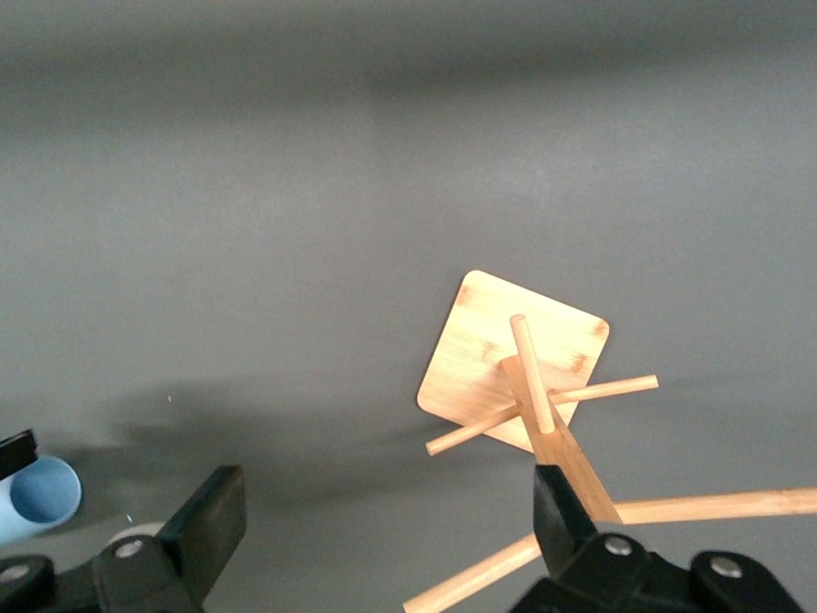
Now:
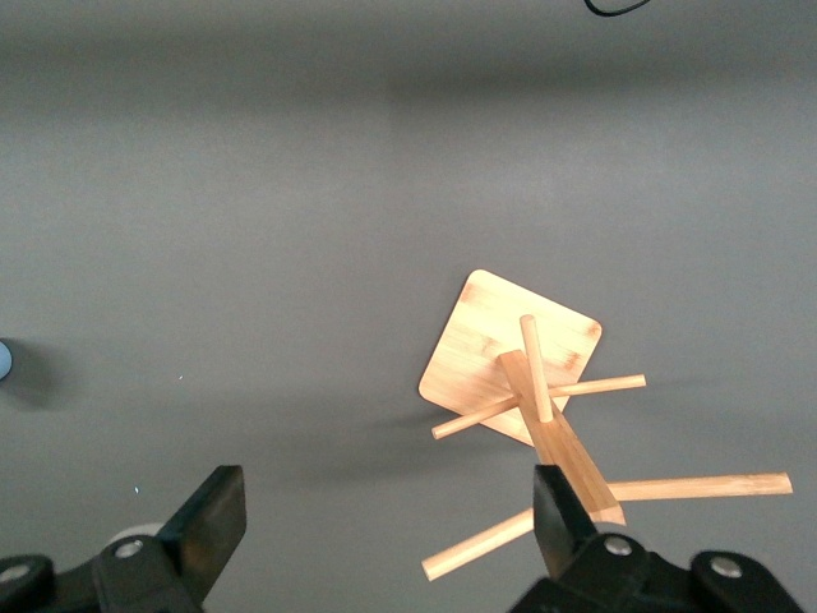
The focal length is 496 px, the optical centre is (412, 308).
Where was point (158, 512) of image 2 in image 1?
hidden
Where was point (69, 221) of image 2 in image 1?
[48, 240]
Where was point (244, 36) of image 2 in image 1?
[218, 39]
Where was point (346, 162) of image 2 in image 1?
[329, 164]
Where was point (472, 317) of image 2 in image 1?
[470, 321]
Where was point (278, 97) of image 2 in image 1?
[256, 100]
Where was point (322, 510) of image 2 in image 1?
[321, 532]
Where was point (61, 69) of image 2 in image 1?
[33, 84]
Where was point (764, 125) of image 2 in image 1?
[773, 100]
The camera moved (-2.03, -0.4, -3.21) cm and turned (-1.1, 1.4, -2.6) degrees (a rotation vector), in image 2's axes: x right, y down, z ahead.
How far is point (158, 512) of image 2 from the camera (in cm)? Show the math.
Match in image 1: hidden, so can't triangulate
Depth by eye ≈ 61.9 cm
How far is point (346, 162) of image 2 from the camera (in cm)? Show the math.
Match in image 1: (329, 164)
Lens distortion: small
Corrected for the turn = (329, 164) rotated by (1.1, -1.4, 2.6) degrees = (323, 149)
Shift in x = 323 − 346 = -23 px
Pixels from centre = 323 − 412 = -89 px
Depth = (focal length × move right − pixels from centre × move ahead) / shift = (496 × (-2.03) − (-89) × (-3.21)) / (-23) = (-1006.88 − 285.69) / (-23) = -1292.57 / (-23) = 56.2 cm
